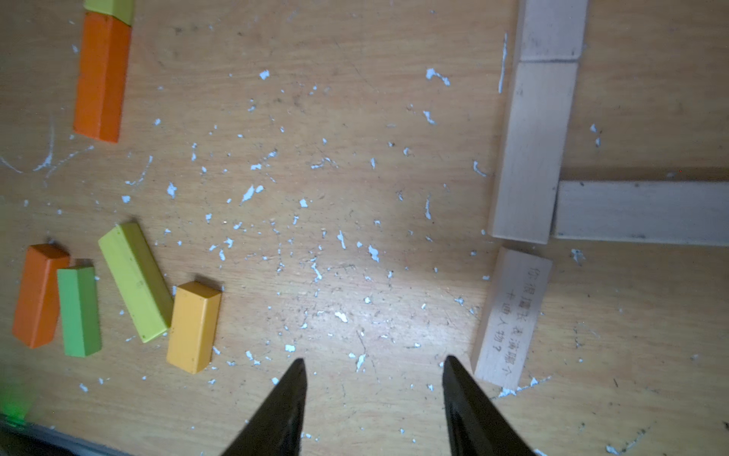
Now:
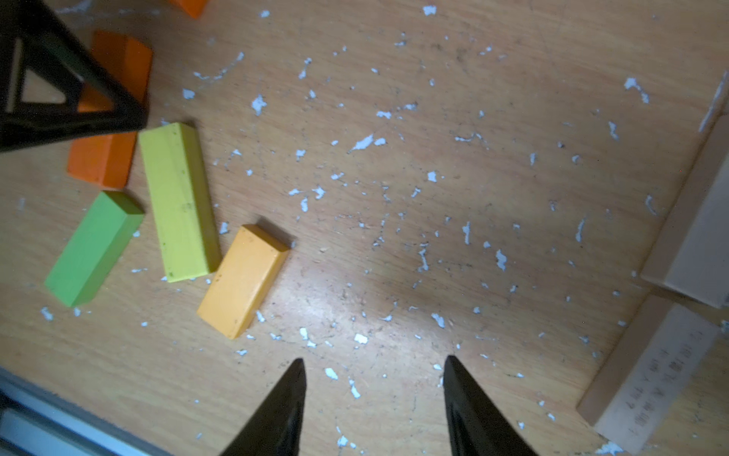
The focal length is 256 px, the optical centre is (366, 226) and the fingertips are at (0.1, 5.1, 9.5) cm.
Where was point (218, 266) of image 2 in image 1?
[171, 321]
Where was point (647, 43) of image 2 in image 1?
[434, 35]
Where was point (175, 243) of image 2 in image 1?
[139, 312]
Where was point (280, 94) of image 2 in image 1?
[183, 177]
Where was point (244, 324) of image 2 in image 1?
[202, 360]
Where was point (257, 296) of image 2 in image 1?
[204, 336]
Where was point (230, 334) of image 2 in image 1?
[192, 370]
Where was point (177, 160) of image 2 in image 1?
[125, 252]
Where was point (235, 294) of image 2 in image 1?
[187, 339]
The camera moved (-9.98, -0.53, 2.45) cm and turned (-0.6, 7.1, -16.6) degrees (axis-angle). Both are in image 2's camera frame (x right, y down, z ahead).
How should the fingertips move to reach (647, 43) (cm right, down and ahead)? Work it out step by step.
Match in image 1: (434, 35)
Lens distortion: small
Without the rotation = (434, 35) rotated by (0.6, -7.1, 16.6) degrees = (452, 60)
Parallax in x = 452 − 647 = -195 px
Pixels from centre = 452 − 366 = 86 px
Depth = (focal length × move right − pixels from centre × move ahead) ÷ parallax = (256 × (-9.98) − 86 × 2.45) ÷ (-195) = (-2554.88 − 210.7) ÷ (-195) = -2765.58 ÷ (-195) = 14.2 cm
Right of the camera ≈ 15.7 cm
Down from the camera ≈ -9.5 cm
Offset = (right, down, depth) − fingertips = (15.7, -9.5, 14.2) − (0.1, 5.1, 9.5) = (15.6, -14.6, 4.7) cm
Between the fingers? no
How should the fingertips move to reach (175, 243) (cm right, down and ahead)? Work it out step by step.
Match in image 1: (139, 312)
Lens distortion: small
Without the rotation = (139, 312) rotated by (0.6, -7.1, 16.6) degrees = (58, 238)
Parallax in x = 58 − 175 = -117 px
Pixels from centre = 58 − 366 = -308 px
Depth = (focal length × move right − pixels from centre × move ahead) ÷ parallax = (256 × (-9.98) − (-308) × 2.45) ÷ (-117) = (-2554.88 − (-754.6)) ÷ (-117) = -1800.28 ÷ (-117) = 15.4 cm
Right of the camera ≈ -11.6 cm
Down from the camera ≈ 0.9 cm
Offset = (right, down, depth) − fingertips = (-11.6, 0.9, 15.4) − (0.1, 5.1, 9.5) = (-11.7, -4.2, 5.9) cm
Between the fingers? no
